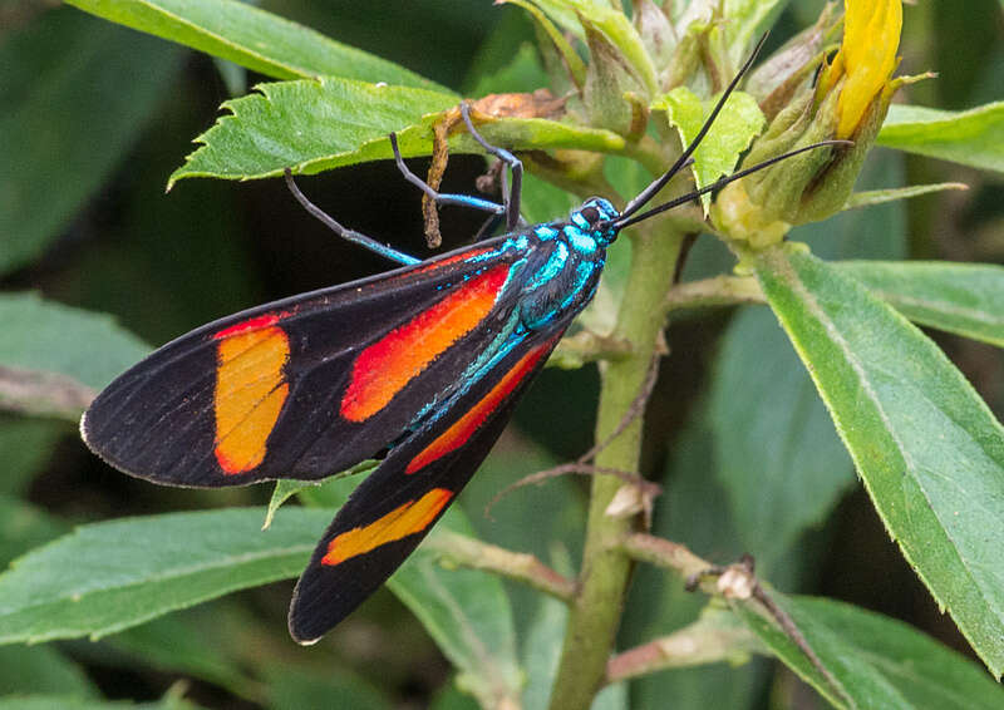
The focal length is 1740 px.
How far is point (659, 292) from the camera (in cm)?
9.8
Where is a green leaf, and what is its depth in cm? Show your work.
Location: (353, 131)
Opposite edges: (198, 138), (620, 138)
Size in pixels = 620 - 198 = 422 px
True size: about 2.0 cm
Distance = focal length * true size / size in pixels = 1740 * 2.0 / 422 = 8.2 cm
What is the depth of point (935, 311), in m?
0.103
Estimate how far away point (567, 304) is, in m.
0.094
